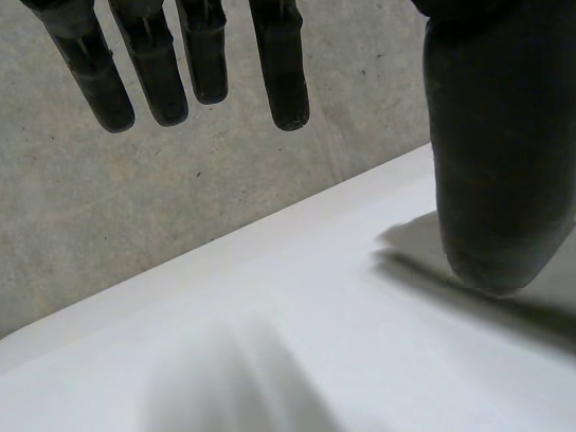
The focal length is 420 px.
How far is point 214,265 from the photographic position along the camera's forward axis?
0.53 meters

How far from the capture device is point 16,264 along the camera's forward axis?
1.809 ft

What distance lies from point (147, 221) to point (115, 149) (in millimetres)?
110

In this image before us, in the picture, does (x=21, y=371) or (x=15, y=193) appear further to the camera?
(x=15, y=193)

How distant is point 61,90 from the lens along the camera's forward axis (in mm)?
538

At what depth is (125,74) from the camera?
0.56 metres

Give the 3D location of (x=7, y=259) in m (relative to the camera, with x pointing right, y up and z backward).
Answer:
(-0.377, -0.059, -0.547)

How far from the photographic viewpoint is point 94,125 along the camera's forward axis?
0.56m

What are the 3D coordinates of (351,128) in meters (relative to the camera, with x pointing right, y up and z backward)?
(0.103, 0.143, -0.680)

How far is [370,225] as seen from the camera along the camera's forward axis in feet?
1.53

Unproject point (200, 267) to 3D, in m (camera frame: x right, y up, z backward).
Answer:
(-0.113, -0.066, -0.536)

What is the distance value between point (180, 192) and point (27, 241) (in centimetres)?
21.5

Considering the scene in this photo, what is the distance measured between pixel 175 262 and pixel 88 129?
218 millimetres

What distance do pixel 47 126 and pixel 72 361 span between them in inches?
12.35

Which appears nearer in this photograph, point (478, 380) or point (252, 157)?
point (478, 380)

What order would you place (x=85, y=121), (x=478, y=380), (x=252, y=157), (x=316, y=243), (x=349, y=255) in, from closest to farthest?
(x=478, y=380) < (x=349, y=255) < (x=316, y=243) < (x=85, y=121) < (x=252, y=157)

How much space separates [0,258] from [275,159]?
1.334ft

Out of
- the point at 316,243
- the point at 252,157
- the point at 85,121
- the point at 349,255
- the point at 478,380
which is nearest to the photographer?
the point at 478,380

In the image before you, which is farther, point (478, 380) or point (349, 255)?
point (349, 255)

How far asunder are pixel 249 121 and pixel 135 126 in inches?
6.49

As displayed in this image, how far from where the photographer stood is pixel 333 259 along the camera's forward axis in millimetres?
413

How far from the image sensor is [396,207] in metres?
0.49

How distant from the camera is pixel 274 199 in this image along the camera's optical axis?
2.147ft
